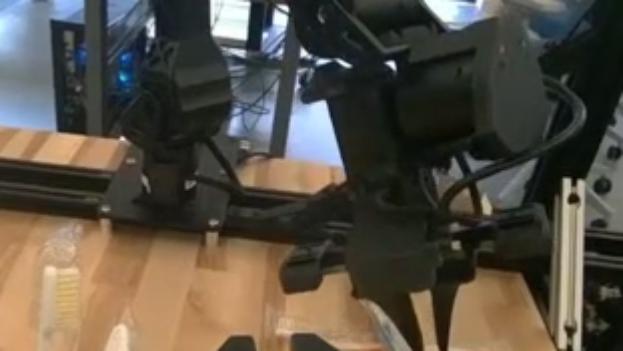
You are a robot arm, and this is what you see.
1. Check: the spot at column 551, row 79 nearer than 80 centimetres to camera? Answer yes or no.
yes
2. Compare the spot at column 23, row 199 with the spot at column 45, row 93: which one is closer to the camera? Answer in a sentence.
Looking at the spot at column 23, row 199 and the spot at column 45, row 93, the camera sits closer to the spot at column 23, row 199.
3. Looking at this photo, would you say the spot at column 197, row 177 is nearer to the camera than the spot at column 493, row 21? Answer yes or no.
no
